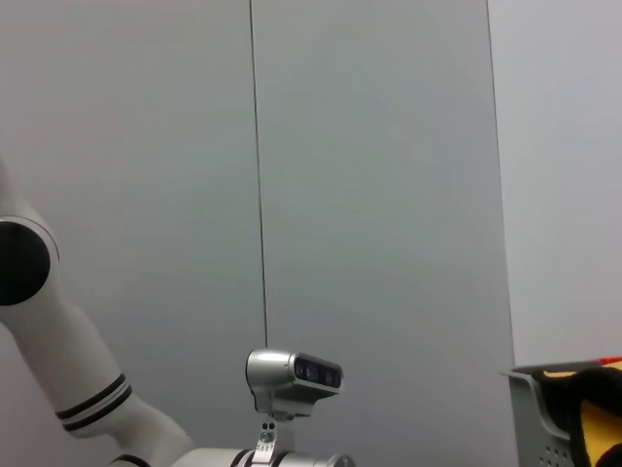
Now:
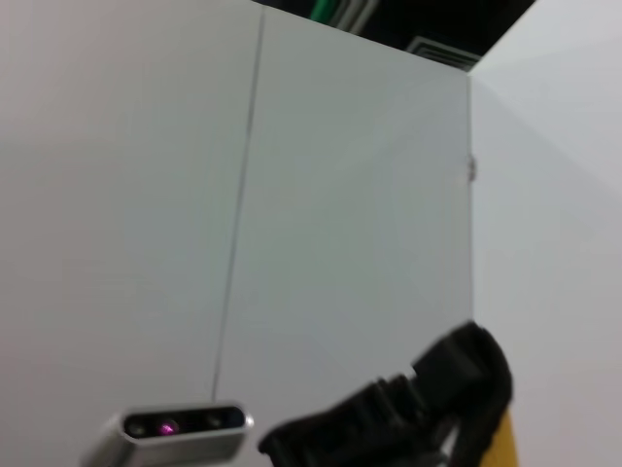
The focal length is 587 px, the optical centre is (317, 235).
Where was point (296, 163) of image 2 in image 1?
out of view
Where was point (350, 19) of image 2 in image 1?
out of view
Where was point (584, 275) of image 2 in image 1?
[592, 57]
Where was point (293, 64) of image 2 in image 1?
out of view
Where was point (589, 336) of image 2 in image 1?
[596, 116]
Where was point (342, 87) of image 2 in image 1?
out of view
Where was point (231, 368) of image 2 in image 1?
[262, 189]
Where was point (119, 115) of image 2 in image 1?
out of view
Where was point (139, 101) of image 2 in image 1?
out of view
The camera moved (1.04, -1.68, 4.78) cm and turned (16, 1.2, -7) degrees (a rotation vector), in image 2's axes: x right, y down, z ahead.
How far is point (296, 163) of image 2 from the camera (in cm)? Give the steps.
Match in image 1: out of view, so can't triangulate
Depth ~ 83.8 cm
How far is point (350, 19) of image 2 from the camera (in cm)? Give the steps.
Match in image 1: out of view, so can't triangulate
Depth ~ 169.4 cm
